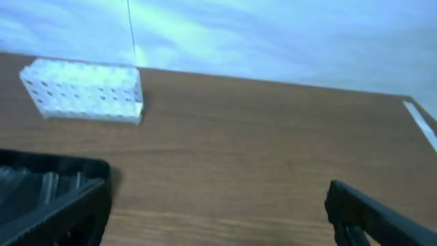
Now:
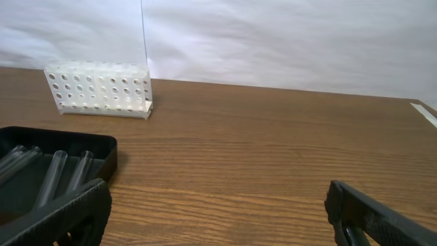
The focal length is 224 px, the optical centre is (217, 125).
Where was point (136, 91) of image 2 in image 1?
[125, 99]
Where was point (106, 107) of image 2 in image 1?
[94, 113]
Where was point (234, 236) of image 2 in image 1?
out of view
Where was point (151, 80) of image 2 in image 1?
[141, 73]
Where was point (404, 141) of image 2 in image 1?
[391, 149]
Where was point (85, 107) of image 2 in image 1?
[71, 112]
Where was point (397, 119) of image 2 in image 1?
[388, 122]
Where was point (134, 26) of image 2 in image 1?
[119, 11]
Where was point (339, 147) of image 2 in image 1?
[330, 158]
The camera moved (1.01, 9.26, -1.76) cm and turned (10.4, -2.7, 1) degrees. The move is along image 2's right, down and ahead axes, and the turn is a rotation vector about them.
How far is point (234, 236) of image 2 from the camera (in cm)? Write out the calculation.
Same point in image 1: out of view, so can't triangulate
Estimated depth ≈ 25.7 cm
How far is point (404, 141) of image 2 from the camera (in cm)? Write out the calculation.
Same point in image 1: (391, 149)
Lens distortion: small
Without the rotation = (391, 149) rotated by (-10.4, 2.7, -1) degrees = (416, 190)
Parallax in y = 190 − 141 = 49 px
Pixels from centre = 190 − 125 = 65 px
Depth = (focal length × move down − pixels from centre × move ahead) ÷ parallax = (224 × 9.26 − 65 × (-1.76)) ÷ 49 = (2074.24 − (-114.4)) ÷ 49 = 2188.64 ÷ 49 = 44.7 cm
